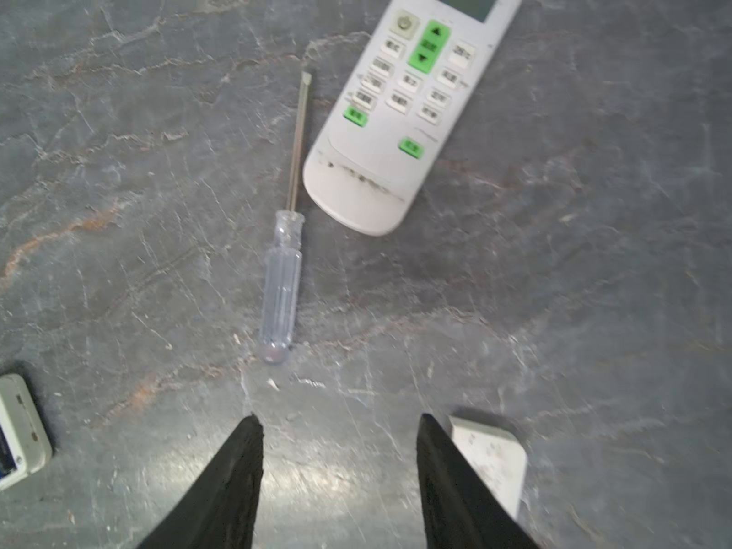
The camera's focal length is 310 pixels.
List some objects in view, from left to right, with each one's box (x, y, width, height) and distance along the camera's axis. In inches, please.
clear handle screwdriver: [258, 72, 54, 293]; 6.4 in
white remote control: [303, 0, 219, 236]; 5.8 in

